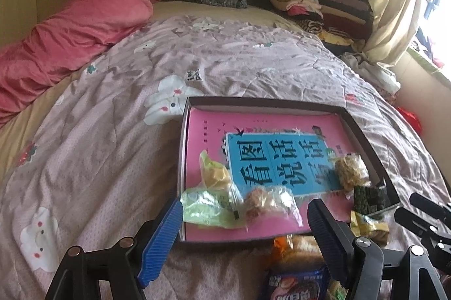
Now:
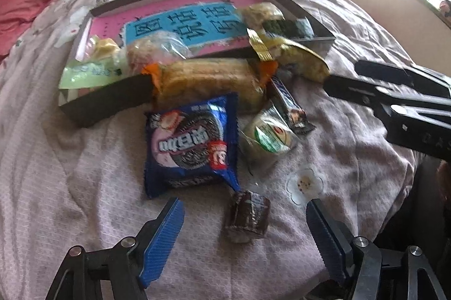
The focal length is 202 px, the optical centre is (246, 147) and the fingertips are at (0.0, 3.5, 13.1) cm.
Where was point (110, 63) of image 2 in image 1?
[225, 197]
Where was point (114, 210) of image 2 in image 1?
out of view
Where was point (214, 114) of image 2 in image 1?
[317, 282]
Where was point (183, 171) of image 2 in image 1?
out of view
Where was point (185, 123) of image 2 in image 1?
[297, 286]
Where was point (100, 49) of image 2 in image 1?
[218, 181]
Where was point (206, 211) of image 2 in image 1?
out of view
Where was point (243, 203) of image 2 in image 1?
out of view
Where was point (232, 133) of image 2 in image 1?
[323, 293]
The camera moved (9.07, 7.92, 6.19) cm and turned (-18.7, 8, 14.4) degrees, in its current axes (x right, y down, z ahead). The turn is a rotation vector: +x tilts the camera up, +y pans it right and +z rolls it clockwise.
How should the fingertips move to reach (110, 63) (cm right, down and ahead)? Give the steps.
In image 1: (225, 197)
Lens distortion: too large to triangulate
Depth by eye ~ 15.6 cm
Right of the camera ~ -13.7 cm
Down from the camera ~ -8.5 cm
From the fingertips = (right, down, depth) - fingertips = (-13.7, -8.5, 15.6) - (0.0, 3.5, 13.1) = (-13.7, -12.0, 2.5) cm
Would the fingertips close on that exact spot? no
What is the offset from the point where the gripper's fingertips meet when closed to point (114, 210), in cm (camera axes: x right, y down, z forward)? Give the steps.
In image 1: out of view, so can't triangulate
Depth by eye ~ 11.1 cm
Right of the camera ~ -9.0 cm
Down from the camera ~ 4.3 cm
From the fingertips = (right, down, depth) - fingertips = (-9.0, 4.3, 11.1) - (0.0, 3.5, 13.1) = (-9.0, 0.8, -2.0) cm
Would the fingertips close on that exact spot? no
